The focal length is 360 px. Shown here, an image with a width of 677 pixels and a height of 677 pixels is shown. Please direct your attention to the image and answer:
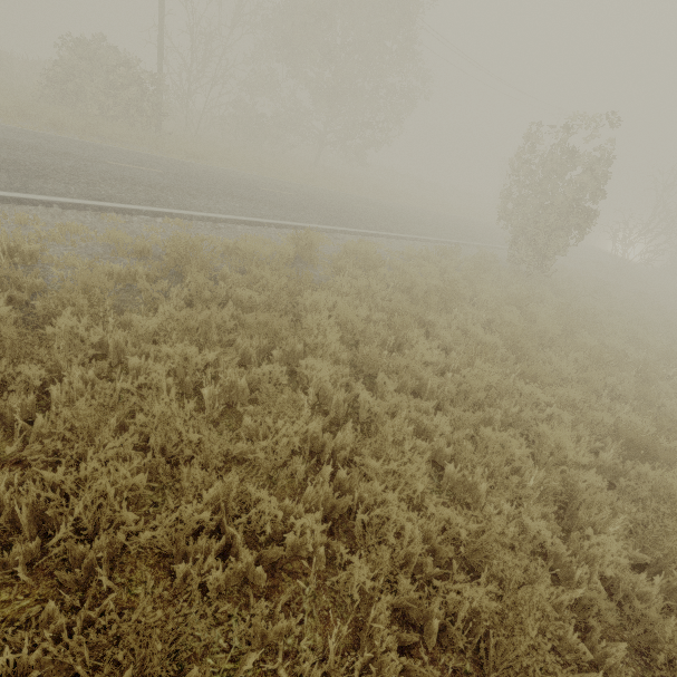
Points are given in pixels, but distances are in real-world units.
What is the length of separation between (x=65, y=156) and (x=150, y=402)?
380 inches

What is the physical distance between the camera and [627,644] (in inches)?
123

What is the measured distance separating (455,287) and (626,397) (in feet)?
14.1

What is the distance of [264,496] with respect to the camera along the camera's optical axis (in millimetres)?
2898

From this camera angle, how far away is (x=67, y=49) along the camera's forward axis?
16.1 metres

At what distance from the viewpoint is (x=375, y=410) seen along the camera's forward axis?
4.36 m

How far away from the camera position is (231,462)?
11.6 feet

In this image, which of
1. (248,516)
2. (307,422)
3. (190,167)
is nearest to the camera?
(248,516)

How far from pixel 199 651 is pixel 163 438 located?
1.61 m

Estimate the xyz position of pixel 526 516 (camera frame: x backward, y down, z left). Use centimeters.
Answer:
(-371, 184, -195)

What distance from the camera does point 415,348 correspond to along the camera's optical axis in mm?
5907

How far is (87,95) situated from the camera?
17.4m

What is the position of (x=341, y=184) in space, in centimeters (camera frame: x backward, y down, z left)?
(-2402, -1046, -24)

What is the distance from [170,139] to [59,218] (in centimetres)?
1389

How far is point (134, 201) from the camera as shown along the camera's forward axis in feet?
27.1

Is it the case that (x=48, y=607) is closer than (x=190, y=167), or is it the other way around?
(x=48, y=607)

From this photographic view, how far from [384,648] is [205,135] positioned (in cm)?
3058

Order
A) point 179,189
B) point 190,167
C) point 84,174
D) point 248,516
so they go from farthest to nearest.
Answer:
point 190,167 > point 179,189 > point 84,174 > point 248,516

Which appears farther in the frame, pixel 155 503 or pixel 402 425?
pixel 402 425

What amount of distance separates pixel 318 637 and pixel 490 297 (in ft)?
31.5

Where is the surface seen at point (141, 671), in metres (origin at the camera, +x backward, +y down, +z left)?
(-2.04, 1.86, 1.10)

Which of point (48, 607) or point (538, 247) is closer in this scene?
point (48, 607)
